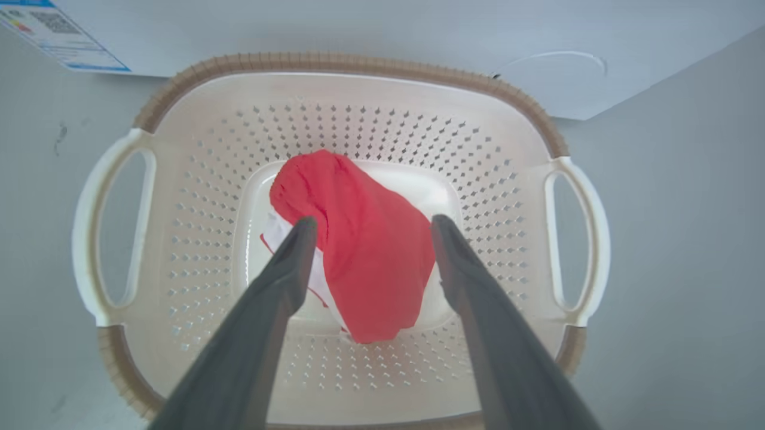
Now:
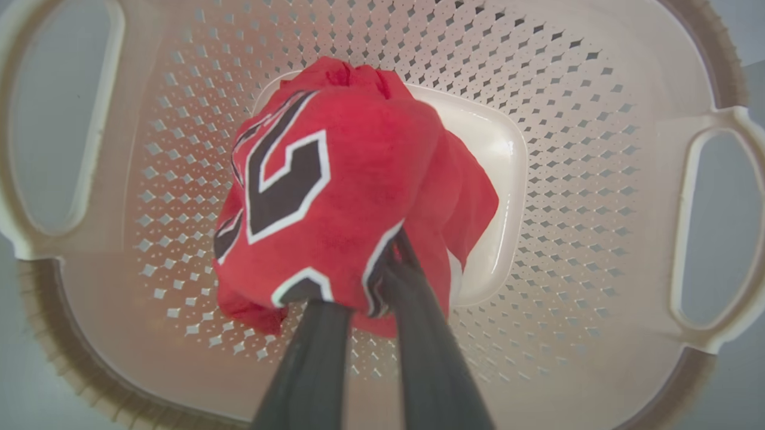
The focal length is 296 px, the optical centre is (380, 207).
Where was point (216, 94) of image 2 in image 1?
[214, 191]
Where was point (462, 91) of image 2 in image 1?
[400, 159]
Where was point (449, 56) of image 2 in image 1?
[383, 140]
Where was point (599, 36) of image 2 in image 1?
[474, 119]
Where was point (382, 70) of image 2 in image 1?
[337, 154]
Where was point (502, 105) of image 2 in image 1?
[431, 165]
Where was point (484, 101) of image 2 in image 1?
[418, 164]
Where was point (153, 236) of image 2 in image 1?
[176, 304]
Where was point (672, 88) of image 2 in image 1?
[527, 147]
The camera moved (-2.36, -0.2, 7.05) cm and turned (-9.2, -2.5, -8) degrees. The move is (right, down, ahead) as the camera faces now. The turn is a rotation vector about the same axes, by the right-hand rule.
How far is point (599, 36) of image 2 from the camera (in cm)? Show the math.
Match in image 1: (474, 119)
Lens distortion: too large to triangulate
Estimated depth ≈ 16.6 cm
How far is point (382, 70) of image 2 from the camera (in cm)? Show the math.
Match in image 1: (337, 154)
Lens distortion: small
With the camera's turn undone = (337, 154) rotated by (9.2, 2.5, 8) degrees = (360, 99)
Shift in y = 99 − 70 = 29 px
Pixels from centre = 99 − 207 = -108 px
Depth = (focal length × move down − pixels from centre × move ahead) ÷ shift = (296 × (-0.2) − (-108) × 7.05) ÷ 29 = (-59.2 − (-761.4)) ÷ 29 = 702.2 ÷ 29 = 24.2 cm
